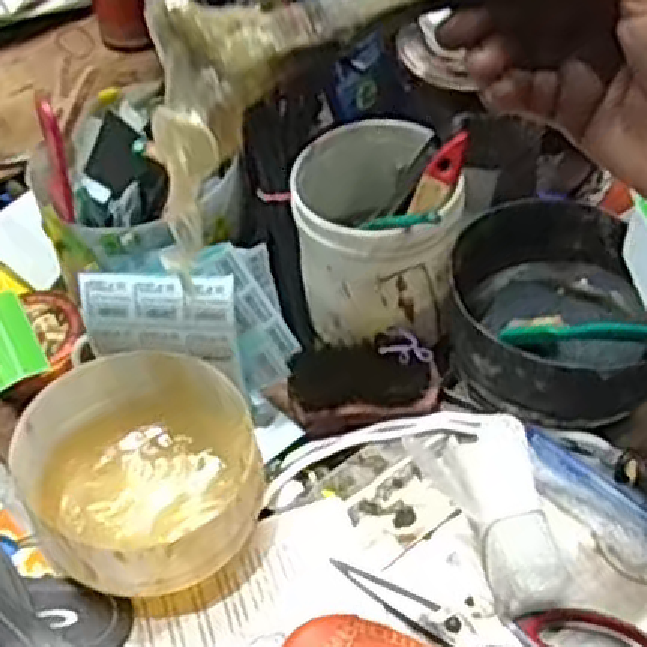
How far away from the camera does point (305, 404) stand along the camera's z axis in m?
0.700

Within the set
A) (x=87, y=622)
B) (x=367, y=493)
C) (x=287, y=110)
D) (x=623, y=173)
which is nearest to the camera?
(x=623, y=173)

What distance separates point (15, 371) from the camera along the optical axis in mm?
730

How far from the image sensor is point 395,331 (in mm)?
704

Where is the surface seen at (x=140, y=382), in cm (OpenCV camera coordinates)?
(-12.3, 4.0, 67.3)

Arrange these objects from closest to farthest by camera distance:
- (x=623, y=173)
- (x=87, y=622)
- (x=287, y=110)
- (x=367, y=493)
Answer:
(x=623, y=173) → (x=87, y=622) → (x=367, y=493) → (x=287, y=110)

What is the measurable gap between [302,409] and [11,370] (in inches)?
8.54

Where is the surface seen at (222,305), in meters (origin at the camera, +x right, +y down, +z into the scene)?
(-0.063, -0.011, 0.629)

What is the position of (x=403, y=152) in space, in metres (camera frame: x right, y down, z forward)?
(0.055, -0.119, 0.716)

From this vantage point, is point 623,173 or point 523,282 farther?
point 523,282

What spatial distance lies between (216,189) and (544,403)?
0.866 feet

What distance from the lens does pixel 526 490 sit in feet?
2.019

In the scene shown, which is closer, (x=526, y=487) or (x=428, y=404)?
(x=526, y=487)

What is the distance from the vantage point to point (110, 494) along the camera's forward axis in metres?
0.666

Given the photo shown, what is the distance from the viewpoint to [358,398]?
69.6 centimetres

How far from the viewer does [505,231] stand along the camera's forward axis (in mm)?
755

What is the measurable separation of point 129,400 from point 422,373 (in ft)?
0.657

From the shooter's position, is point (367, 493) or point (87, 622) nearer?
point (87, 622)

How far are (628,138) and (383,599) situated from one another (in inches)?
14.16

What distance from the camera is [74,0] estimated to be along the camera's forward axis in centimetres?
103.9

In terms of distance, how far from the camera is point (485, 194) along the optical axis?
2.417ft

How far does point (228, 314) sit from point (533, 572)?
0.242 metres

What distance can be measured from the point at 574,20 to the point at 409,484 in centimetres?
39.0
